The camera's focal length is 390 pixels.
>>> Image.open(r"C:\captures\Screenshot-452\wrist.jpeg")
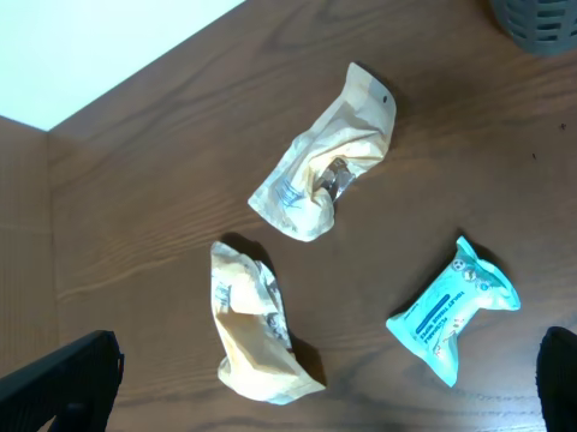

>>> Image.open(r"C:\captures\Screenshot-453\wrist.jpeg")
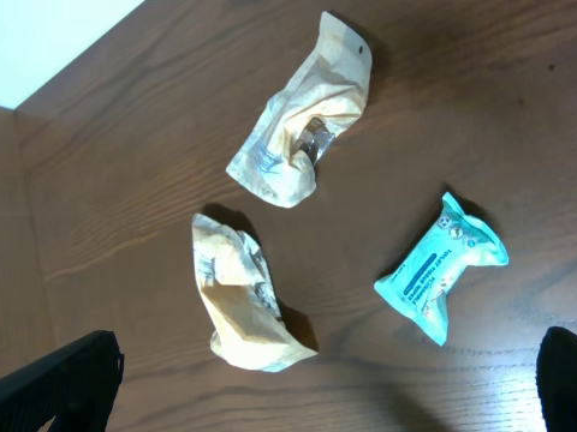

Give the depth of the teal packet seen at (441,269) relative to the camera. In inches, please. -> 13.6 in
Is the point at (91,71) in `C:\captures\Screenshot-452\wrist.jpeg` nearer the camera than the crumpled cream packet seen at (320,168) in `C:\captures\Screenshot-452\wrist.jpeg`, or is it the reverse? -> the crumpled cream packet seen at (320,168) in `C:\captures\Screenshot-452\wrist.jpeg`
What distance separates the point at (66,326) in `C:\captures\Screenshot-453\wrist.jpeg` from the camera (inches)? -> 26.4 in
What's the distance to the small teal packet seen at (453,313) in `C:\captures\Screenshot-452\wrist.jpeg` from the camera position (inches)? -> 13.9 in
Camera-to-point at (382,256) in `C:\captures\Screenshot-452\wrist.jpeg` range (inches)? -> 17.4 in
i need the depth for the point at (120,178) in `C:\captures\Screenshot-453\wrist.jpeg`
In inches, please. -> 24.4 in
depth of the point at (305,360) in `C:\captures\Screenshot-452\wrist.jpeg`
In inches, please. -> 18.4 in
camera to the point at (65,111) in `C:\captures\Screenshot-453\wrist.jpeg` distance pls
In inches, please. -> 27.3 in
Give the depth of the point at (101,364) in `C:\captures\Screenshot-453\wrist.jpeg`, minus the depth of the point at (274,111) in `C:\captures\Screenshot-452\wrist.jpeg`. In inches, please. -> -18.0 in
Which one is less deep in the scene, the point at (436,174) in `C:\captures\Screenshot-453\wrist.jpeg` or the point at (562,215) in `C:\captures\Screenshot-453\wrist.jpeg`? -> the point at (562,215) in `C:\captures\Screenshot-453\wrist.jpeg`
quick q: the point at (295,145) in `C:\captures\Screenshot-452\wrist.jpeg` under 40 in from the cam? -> yes
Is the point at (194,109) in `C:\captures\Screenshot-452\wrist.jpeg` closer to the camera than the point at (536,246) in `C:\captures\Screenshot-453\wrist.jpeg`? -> no
